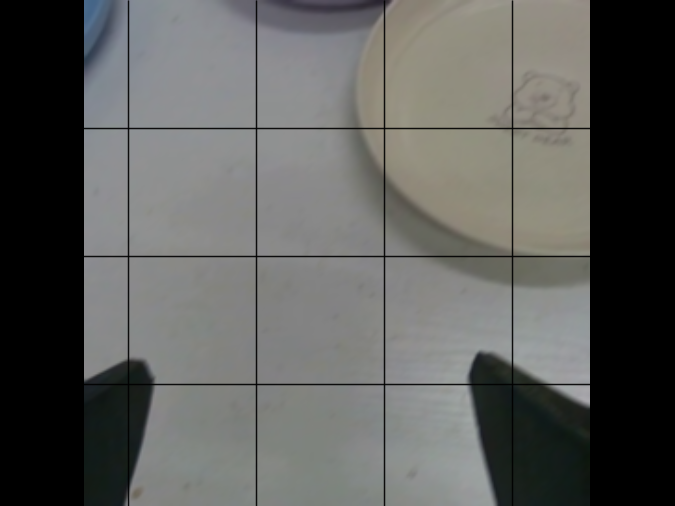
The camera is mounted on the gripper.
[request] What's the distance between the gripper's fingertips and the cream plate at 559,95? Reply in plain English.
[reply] Distance from the fingertips to the cream plate at 559,95: 24.2 centimetres.
